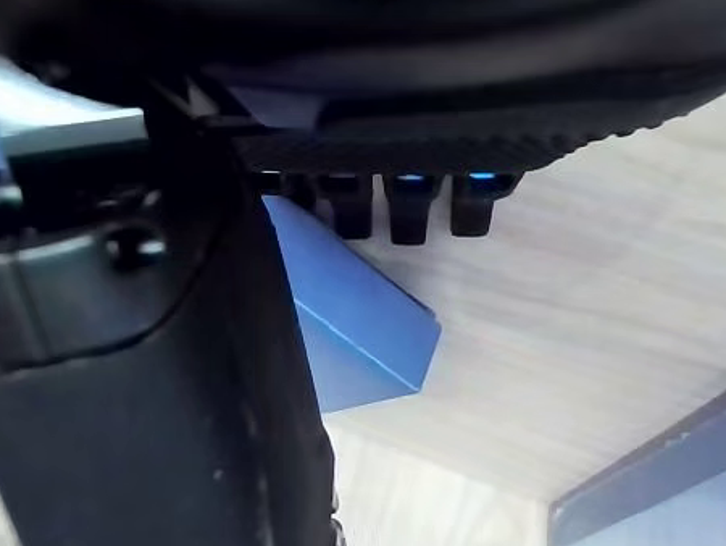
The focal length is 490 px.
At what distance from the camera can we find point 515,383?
0.25 meters

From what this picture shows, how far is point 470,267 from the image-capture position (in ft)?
0.65

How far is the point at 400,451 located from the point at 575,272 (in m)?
0.23

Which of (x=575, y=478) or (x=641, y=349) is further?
(x=575, y=478)

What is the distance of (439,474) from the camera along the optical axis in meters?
0.35

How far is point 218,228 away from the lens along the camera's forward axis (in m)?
0.05

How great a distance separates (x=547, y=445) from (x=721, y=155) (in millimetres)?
196

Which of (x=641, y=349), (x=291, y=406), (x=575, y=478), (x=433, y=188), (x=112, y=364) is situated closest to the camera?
(x=112, y=364)

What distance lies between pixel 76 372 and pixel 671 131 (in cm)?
16.1

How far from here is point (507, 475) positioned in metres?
0.33

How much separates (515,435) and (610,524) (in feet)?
0.24

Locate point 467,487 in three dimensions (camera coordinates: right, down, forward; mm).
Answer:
(76, 158, 352)

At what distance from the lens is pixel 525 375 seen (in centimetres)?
24.2

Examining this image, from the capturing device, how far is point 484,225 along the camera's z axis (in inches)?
5.29

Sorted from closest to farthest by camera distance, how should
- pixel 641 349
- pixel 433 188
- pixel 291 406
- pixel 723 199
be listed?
pixel 291 406, pixel 433 188, pixel 723 199, pixel 641 349

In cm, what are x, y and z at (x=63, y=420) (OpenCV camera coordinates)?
(-2.7, 1.3, 4.1)

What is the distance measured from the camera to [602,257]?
0.18 metres

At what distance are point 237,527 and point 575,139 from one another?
0.06m

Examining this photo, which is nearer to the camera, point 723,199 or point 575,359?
point 723,199

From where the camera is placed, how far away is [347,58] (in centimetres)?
5.0

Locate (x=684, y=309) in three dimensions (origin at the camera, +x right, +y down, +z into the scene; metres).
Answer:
(0.118, 0.014, 0.184)

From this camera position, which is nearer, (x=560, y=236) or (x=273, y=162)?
(x=273, y=162)

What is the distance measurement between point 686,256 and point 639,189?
0.106 feet
